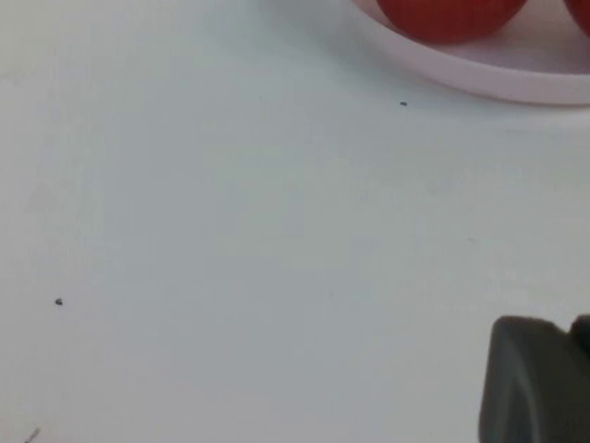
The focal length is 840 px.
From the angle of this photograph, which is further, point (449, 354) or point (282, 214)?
point (282, 214)

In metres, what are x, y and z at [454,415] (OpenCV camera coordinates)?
(0.046, 0.056, 0.251)

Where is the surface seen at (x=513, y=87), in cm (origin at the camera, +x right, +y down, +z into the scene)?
(8.9, -5.5, 35.2)

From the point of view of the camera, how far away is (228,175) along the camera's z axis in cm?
33.0

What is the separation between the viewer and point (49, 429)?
0.804ft

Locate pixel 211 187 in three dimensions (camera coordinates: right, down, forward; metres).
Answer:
(-0.032, -0.013, 0.324)

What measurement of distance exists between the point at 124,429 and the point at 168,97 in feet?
0.56

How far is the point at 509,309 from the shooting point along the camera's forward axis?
0.28 meters

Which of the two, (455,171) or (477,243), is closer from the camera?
(477,243)

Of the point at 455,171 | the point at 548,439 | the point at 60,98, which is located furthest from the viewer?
the point at 60,98

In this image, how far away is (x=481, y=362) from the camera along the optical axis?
0.871 ft

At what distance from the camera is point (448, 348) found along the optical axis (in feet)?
0.88

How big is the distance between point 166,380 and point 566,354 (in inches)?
6.91

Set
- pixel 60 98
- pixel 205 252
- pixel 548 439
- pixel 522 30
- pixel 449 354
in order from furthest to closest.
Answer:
pixel 522 30 → pixel 60 98 → pixel 205 252 → pixel 449 354 → pixel 548 439

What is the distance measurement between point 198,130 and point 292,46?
2.99 inches

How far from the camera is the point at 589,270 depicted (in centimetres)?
29.5

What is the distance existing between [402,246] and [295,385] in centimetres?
7.1

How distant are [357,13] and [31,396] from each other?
0.23 metres

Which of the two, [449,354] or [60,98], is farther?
[60,98]

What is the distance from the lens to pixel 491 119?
357mm

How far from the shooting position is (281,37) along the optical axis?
405 millimetres

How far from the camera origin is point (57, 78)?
379mm
